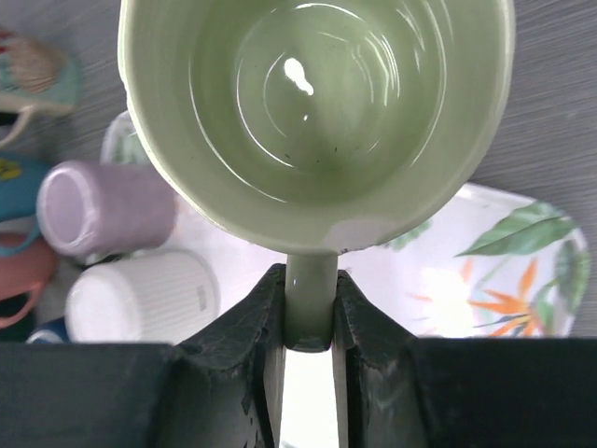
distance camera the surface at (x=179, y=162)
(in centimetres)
11.4 centimetres
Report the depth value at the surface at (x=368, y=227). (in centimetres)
11.8 centimetres
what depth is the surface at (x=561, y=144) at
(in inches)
10.4 inches
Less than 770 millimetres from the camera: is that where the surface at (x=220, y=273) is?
Yes
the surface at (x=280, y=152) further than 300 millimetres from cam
No
